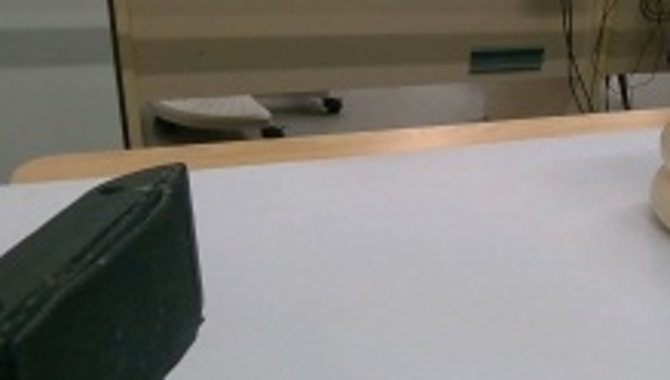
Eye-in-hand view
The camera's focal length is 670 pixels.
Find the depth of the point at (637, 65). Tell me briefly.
It's about 1.74 m away.
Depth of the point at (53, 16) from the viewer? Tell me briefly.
Around 1.35 m.
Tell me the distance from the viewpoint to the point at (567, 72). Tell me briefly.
It's about 1.70 m away.
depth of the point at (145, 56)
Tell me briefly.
1.46 m or so.
